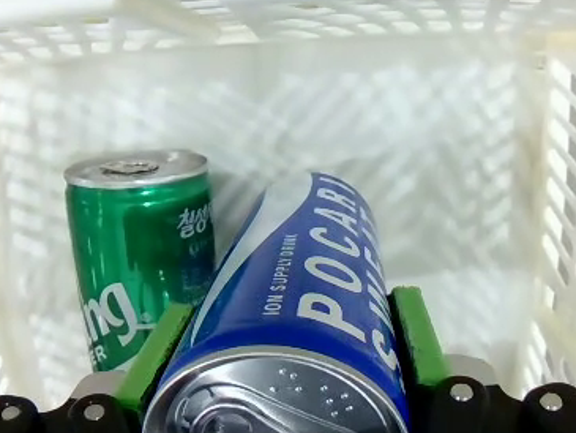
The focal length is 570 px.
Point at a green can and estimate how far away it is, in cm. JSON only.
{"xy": [141, 252], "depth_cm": 18.1}
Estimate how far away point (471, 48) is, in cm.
21.2
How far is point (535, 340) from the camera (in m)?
0.222
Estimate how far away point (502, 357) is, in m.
0.241
